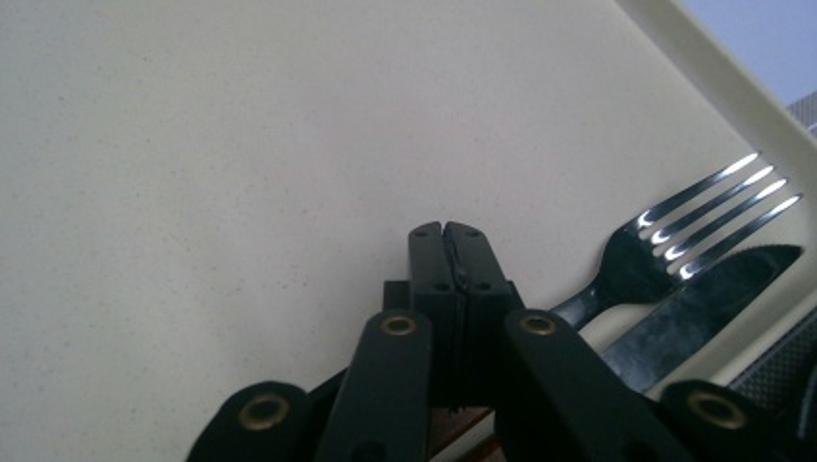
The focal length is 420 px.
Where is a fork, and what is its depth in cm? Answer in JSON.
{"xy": [634, 280], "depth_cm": 12.3}
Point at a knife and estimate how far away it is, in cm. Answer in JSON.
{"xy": [692, 314], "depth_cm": 11.8}
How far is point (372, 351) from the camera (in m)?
0.063
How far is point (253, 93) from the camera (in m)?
0.129
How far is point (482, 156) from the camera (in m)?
0.134
